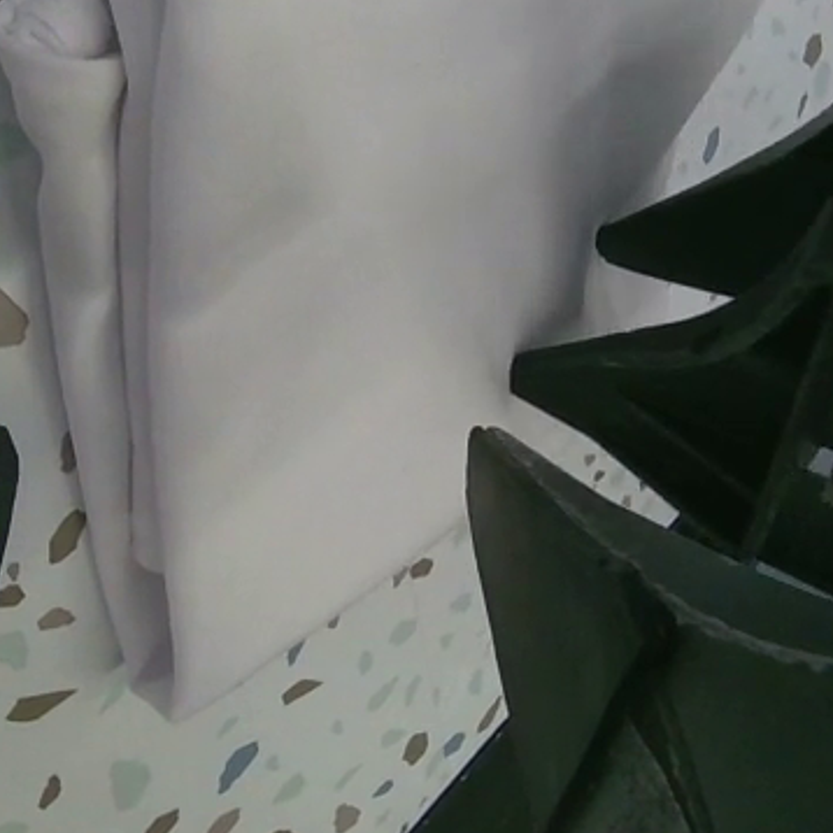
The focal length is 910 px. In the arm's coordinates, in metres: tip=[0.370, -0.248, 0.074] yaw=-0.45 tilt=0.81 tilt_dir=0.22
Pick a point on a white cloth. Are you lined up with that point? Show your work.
White cloth: at (424, 29)
Going straight down, the gripper lands at: (80, 340)
Offset right in the picture ≈ 0.082 m
Offset up in the picture ≈ 0.058 m
Picture right, in the arm's axes = (cos(yaw), sin(yaw)) = (cos(-0.45), sin(-0.45)) = (0.900, -0.435)
Picture up, in the arm's axes = (-sin(yaw), cos(yaw)) = (0.435, 0.900)
Move = offset right × picture right + offset up × picture up = 0.082 × (0.900, -0.435) + 0.058 × (0.435, 0.900) = (0.099, 0.017) m
Target = tip + move = (0.370, -0.248) + (0.099, 0.017) = (0.469, -0.231) m
Distance to move = √(0.099² + 0.017²) = 0.100 m
Lined up (within 0.02 m)? 0.100 ≥ 0.02, so no
